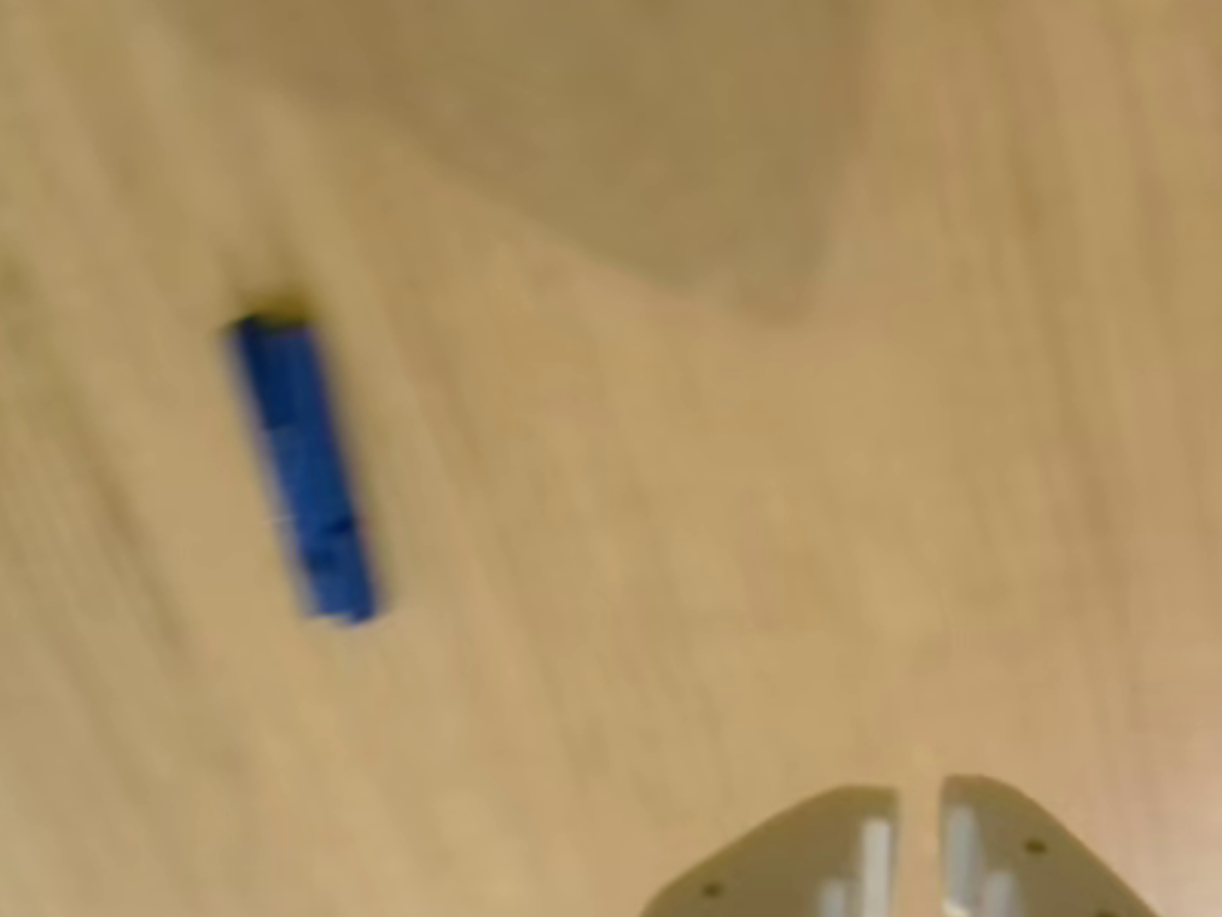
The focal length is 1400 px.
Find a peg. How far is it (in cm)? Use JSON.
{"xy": [306, 464], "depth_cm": 19.8}
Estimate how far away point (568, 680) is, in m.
0.210
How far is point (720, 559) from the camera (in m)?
0.193
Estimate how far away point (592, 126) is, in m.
0.170
